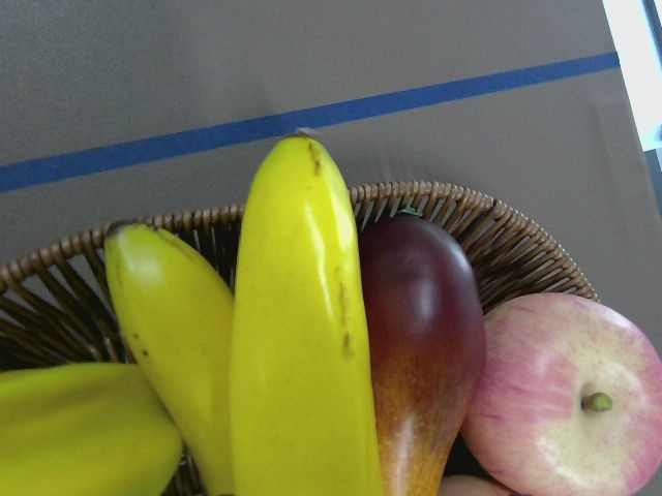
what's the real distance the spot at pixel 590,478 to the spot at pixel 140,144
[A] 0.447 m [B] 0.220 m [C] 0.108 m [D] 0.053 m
B
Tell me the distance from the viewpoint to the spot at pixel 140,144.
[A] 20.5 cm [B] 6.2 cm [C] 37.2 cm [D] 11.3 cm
A
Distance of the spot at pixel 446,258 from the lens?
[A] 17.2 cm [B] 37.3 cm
A
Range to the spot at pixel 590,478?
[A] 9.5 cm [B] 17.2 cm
B
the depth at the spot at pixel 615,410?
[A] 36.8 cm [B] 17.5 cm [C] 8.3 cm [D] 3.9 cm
B
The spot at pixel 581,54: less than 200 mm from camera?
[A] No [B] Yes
A
